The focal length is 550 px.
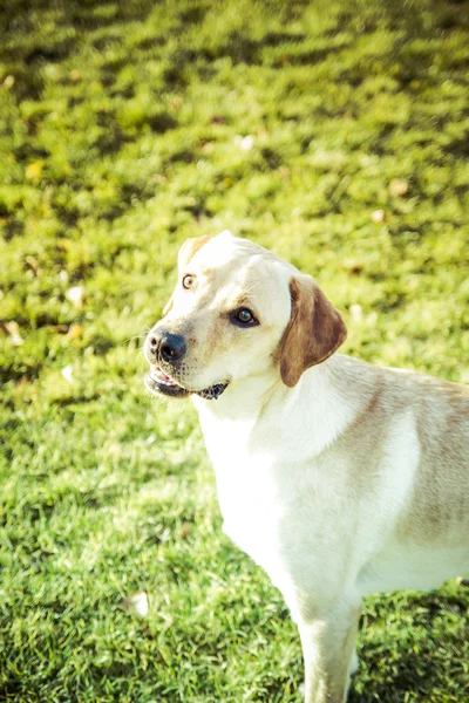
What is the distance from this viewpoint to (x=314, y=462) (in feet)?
7.40

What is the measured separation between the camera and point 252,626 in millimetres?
2918

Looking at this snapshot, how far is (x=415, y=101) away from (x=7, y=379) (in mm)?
5225

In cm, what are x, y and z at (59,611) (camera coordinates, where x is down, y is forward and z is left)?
(142, 302, 96)

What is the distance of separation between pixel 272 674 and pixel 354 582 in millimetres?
789

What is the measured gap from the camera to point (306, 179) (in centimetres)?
546

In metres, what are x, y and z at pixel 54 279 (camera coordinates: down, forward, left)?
(-0.62, 4.78, 1.55)

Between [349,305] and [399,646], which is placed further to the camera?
[349,305]

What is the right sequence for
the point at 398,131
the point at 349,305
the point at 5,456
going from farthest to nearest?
1. the point at 398,131
2. the point at 349,305
3. the point at 5,456

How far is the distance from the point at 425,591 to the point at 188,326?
189 cm

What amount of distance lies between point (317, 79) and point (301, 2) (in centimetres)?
175

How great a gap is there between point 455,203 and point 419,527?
12.8 ft

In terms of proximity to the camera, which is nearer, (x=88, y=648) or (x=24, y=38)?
(x=88, y=648)

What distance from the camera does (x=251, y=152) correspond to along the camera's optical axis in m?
5.71

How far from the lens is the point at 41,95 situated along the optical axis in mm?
6359

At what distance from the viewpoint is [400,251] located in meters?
4.94

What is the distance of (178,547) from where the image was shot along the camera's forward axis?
10.6 ft

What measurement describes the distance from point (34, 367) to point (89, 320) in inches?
23.1

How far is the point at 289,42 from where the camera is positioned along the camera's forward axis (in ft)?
22.5

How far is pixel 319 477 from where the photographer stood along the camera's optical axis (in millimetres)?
2248

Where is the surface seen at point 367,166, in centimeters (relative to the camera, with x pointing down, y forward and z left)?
(-186, 558, -134)

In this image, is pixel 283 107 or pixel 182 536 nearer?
pixel 182 536

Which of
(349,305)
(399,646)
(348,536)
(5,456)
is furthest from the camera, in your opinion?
(349,305)
